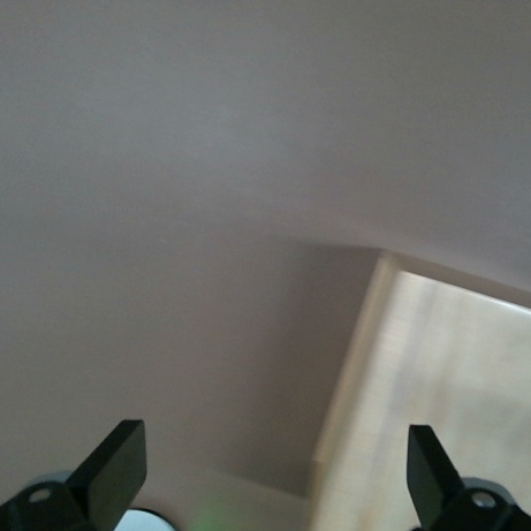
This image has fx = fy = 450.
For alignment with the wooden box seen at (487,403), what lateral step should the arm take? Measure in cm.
right: 18.7 cm
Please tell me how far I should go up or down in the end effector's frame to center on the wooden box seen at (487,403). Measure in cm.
down: 8.0 cm
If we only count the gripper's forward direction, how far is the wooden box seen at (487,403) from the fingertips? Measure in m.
0.262 m
